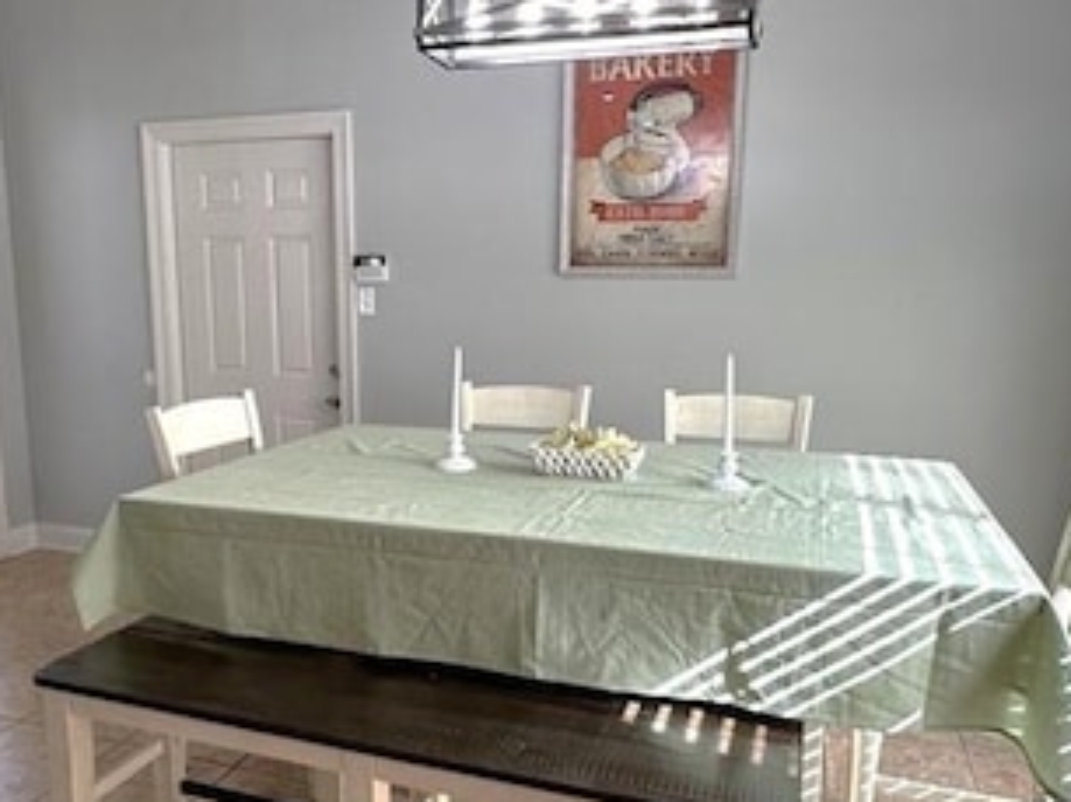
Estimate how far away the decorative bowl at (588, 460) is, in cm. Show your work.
Opposite edges: (531, 458), (644, 458)
Actual size ~ 26.7 cm
Apparent size = 644 - 531 = 113 px
Focal length ~ 890 px
Distance from the camera = focal length * actual size / apparent size = 890 * 26.7 / 113 = 210.3 cm
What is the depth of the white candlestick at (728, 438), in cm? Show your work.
Opposite edges: (736, 357), (721, 492)
Actual size ~ 30.5 cm
Apparent size = sqrt((736 - 721)**2 + (492 - 357)**2) = 136 px
Distance from the camera = focal length * actual size / apparent size = 890 * 30.5 / 136 = 199.6 cm
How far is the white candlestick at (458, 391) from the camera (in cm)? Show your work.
Opposite edges: (463, 349), (446, 473)
Actual size ~ 31.2 cm
Apparent size = sqrt((463 - 446)**2 + (473 - 349)**2) = 125 px
Distance from the camera = focal length * actual size / apparent size = 890 * 31.2 / 125 = 222.1 cm
